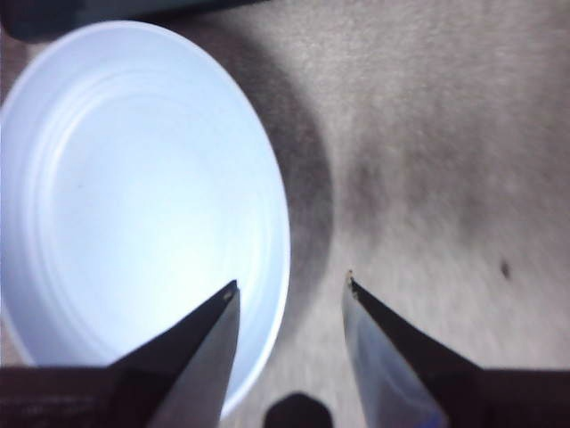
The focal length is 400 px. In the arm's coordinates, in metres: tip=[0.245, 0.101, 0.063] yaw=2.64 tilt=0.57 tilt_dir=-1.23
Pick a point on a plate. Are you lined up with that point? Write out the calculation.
Plate: at (143, 193)
Spot straight below the gripper: (351, 279)
Offset right in the image ≈ -0.118 m
Offset up in the image ≈ 0.038 m
Image right, in the arm's axes = (cos(yaw), sin(yaw)) = (cos(2.64), sin(2.64)) = (-0.877, 0.481)
Image up, in the arm's axes = (-sin(yaw), cos(yaw)) = (-0.481, -0.877)
Move = offset right · image right + offset up · image up = -0.118 · (-0.877, 0.481) + 0.038 · (-0.481, -0.877) = (0.085, -0.090) m
New position = tip + move = (0.245, 0.101) + (0.085, -0.090) = (0.330, 0.011) m
Distance to move = √(0.085² + (-0.090)²) = 0.124 m
Lined up (within 0.02 m)? 0.124 ≥ 0.02, so no
